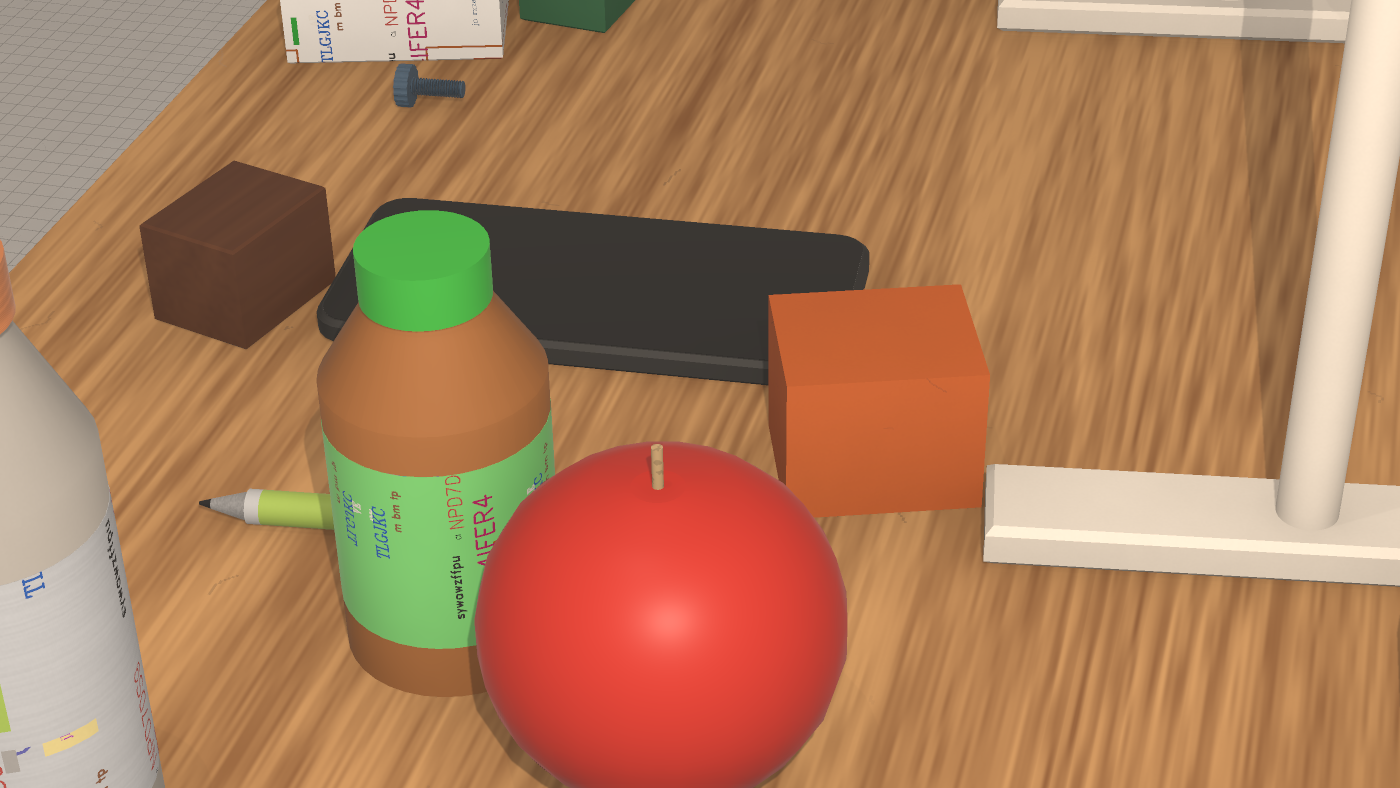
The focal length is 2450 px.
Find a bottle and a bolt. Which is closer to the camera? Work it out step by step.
Bottle: pixel (427, 445), depth ≈ 53.9 cm
Bolt: pixel (421, 86), depth ≈ 81.9 cm
Compare the depths: 53.9 < 81.9
Answer: bottle
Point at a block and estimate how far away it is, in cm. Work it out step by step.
Position in the image: (877, 400)
Edge pixels: (872, 289), (885, 512)
Apparent size = √((885 − 872)² + (512 − 289)²) = 223 px
Real size ≈ 5.9 cm
Distance from the camera = focal length × real size ÷ apparent size = 2450 × 5.9 ÷ 223 = 64.8 cm
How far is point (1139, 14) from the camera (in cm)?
85.5
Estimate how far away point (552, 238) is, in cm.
73.7
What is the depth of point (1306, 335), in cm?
58.3
